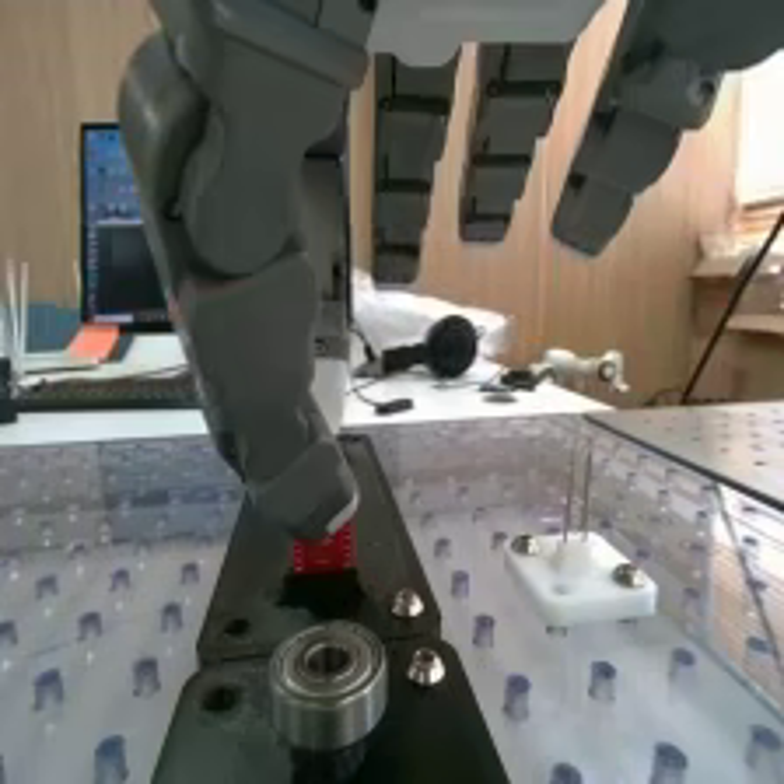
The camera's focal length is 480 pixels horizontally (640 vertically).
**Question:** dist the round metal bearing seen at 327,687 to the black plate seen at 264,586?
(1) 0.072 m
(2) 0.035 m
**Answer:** (1) 0.072 m

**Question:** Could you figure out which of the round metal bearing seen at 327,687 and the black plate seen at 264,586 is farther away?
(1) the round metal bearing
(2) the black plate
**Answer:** (2) the black plate

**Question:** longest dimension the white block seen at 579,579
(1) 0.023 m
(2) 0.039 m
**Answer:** (2) 0.039 m

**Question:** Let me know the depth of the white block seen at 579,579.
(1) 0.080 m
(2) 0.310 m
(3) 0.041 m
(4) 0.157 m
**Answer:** (4) 0.157 m

